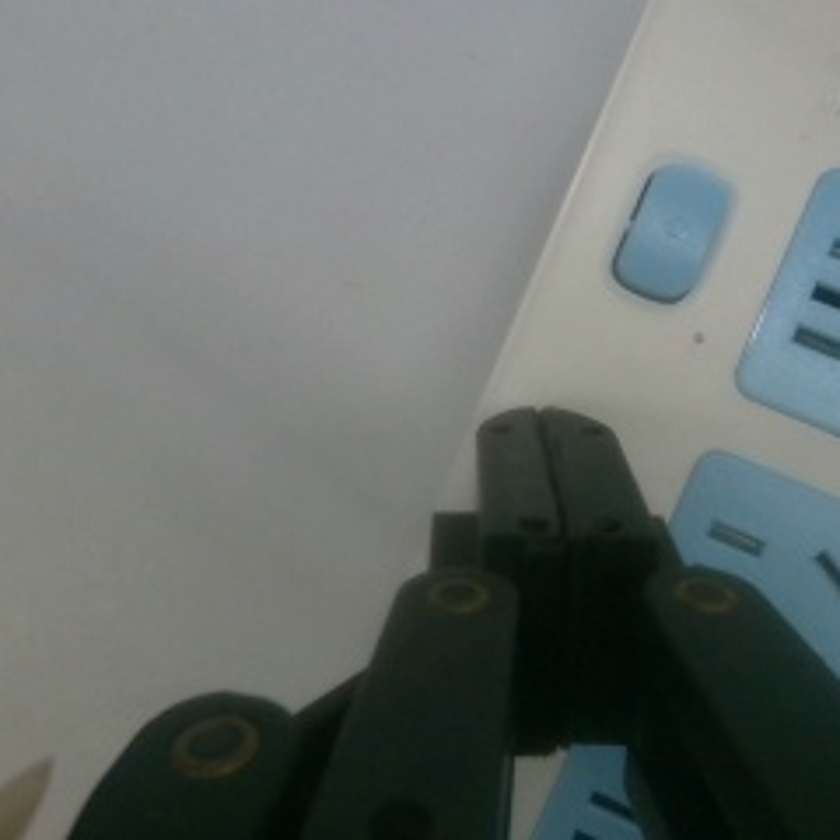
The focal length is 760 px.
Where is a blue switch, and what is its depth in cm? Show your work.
Pixel: (673, 229)
Endpoints: (646, 294), (698, 164)
Size in the image = √((698 - 646)² + (294 - 164)²) = 140 px
Physical size ≈ 1.9 cm
Depth = focal length × physical size / size in the image = 760 × 1.9 / 140 = 10.3 cm
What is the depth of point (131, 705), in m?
0.147
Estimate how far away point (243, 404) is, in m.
0.144
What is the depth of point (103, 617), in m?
0.147
